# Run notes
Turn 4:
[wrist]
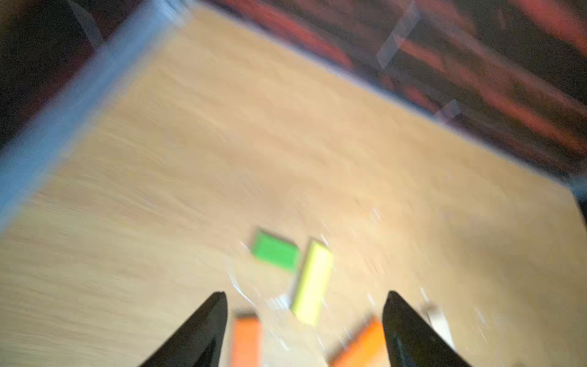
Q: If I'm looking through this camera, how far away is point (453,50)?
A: 39.9 cm
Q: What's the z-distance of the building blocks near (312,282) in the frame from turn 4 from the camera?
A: 28.0 cm
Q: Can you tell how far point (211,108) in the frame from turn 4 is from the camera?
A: 33.6 cm
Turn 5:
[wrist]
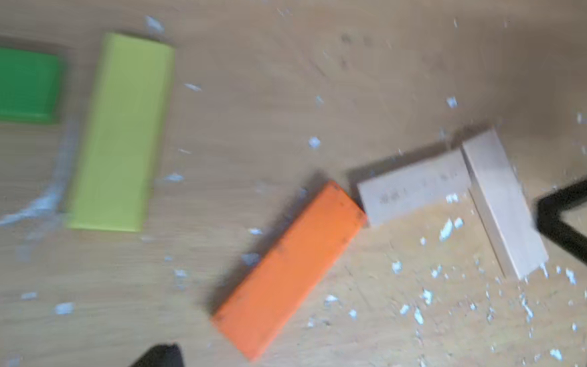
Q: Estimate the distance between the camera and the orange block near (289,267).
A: 25.0 cm
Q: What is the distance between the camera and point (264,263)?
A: 24.7 cm
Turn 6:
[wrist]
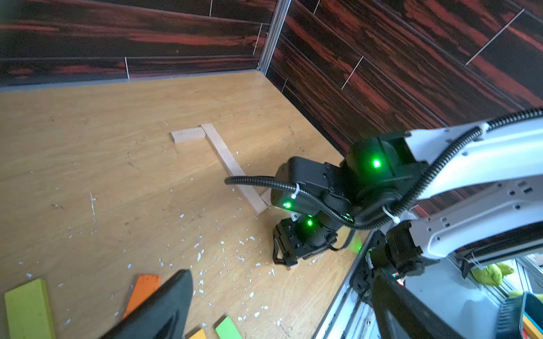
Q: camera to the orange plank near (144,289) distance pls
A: 27.7 cm
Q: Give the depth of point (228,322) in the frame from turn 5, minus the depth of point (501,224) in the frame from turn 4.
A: -22.3 cm
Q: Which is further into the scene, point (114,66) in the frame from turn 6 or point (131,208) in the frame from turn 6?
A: Point (114,66) in the frame from turn 6
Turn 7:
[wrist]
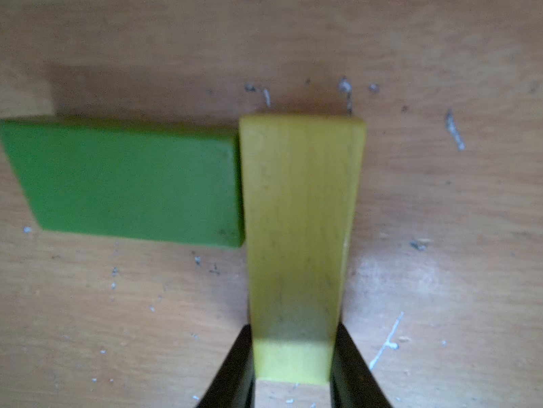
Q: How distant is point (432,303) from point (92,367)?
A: 15.5 cm
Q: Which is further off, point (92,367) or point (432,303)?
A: Point (92,367)
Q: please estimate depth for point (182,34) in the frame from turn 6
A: 54.8 cm
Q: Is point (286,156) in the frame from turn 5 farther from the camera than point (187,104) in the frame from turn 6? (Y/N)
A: N
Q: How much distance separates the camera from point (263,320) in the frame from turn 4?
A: 25.6 cm
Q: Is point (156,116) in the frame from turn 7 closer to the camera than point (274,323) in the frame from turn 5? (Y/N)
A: Y
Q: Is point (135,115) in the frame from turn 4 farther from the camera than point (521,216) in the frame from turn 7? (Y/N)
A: Y
